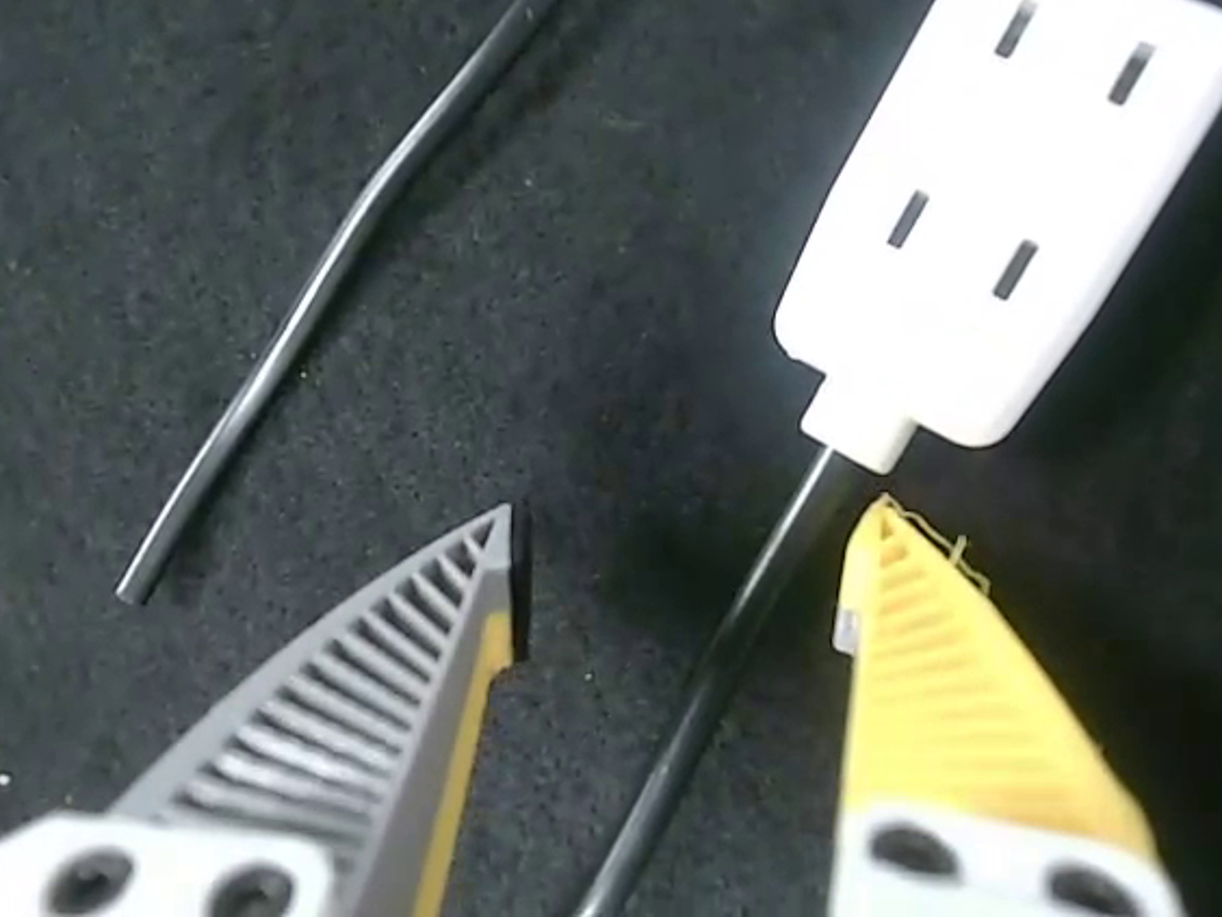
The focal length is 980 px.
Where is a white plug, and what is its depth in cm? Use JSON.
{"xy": [1058, 87], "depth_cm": 10.2}
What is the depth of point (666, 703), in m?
0.132
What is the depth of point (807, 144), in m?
0.127
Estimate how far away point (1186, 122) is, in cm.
9.8
